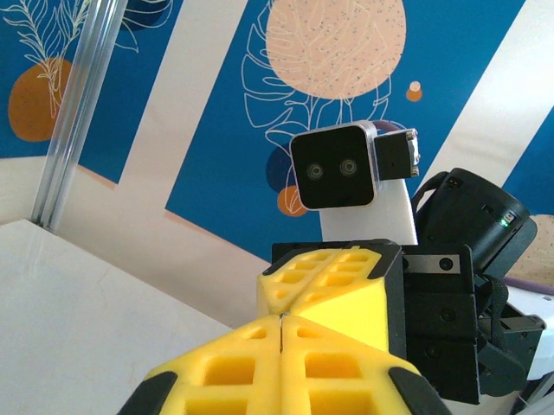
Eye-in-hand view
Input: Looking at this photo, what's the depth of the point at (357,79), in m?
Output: 0.593m
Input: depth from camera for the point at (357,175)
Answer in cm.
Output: 17.1cm
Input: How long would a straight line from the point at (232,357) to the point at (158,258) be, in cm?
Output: 69.0cm
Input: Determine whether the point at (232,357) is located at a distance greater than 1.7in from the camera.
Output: yes
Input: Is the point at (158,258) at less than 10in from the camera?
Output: no
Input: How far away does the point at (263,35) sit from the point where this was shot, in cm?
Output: 60.4cm
